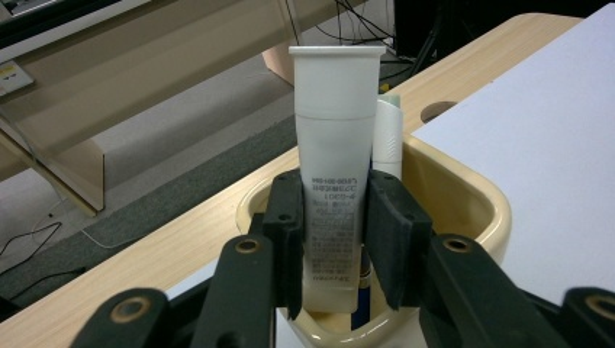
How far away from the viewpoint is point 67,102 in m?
1.261

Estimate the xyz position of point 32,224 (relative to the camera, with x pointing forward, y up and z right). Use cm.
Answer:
(161.8, -25.8, -142.3)

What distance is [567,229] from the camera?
20.4 cm

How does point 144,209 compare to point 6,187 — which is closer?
point 144,209

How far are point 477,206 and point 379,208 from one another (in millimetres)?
48

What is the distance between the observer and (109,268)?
0.320 meters

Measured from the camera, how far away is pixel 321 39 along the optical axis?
2.061m

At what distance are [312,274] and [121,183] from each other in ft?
6.061

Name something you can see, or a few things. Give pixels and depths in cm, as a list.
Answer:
- white pen (389,137): 12.6 cm
- white tube (334,167): 9.1 cm
- beige cup (464,196): 11.7 cm

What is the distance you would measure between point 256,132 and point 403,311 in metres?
1.637

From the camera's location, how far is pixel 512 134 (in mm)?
271

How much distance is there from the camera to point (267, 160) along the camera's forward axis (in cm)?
148.0

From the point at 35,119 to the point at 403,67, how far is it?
1669 millimetres

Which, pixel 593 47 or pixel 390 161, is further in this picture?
pixel 593 47

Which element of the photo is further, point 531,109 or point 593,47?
point 593,47

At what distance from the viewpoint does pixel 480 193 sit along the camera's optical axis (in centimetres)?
10.9

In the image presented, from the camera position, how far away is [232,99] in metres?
1.992

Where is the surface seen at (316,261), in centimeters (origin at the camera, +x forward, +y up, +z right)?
(10.4, -2.9, 0.3)
